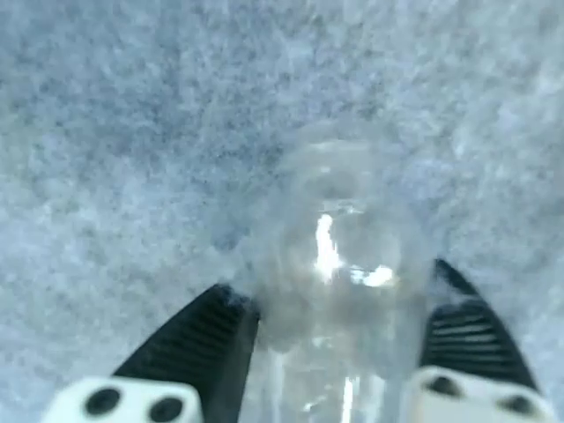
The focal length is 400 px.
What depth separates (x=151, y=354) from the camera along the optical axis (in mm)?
88

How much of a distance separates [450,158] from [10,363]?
0.190m

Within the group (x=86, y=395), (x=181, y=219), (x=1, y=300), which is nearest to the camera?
(x=86, y=395)

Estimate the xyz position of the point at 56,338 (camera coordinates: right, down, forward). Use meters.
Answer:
(-0.088, 0.050, 0.156)

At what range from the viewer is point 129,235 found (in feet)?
0.406

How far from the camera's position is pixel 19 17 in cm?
9.4

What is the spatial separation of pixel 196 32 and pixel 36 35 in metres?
0.040

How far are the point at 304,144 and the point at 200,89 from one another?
28 millimetres

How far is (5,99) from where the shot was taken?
105 mm

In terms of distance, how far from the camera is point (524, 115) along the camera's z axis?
0.290 feet

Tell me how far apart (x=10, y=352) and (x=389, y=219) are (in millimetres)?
164

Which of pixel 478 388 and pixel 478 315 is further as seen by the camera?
pixel 478 315

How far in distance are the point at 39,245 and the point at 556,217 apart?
0.499 feet

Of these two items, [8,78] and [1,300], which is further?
[1,300]

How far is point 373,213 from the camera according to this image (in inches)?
4.11

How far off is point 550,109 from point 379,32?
0.135ft

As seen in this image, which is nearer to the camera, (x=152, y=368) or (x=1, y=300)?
(x=152, y=368)

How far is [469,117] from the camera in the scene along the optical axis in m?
0.091

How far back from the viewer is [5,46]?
98 mm

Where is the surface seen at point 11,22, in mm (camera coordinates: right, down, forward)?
(-65, -45, 95)

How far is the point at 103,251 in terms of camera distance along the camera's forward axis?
129mm

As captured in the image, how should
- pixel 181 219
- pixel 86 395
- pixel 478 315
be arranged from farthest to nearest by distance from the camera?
1. pixel 181 219
2. pixel 478 315
3. pixel 86 395

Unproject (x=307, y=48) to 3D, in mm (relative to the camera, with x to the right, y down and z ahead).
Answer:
(6, -36, 88)
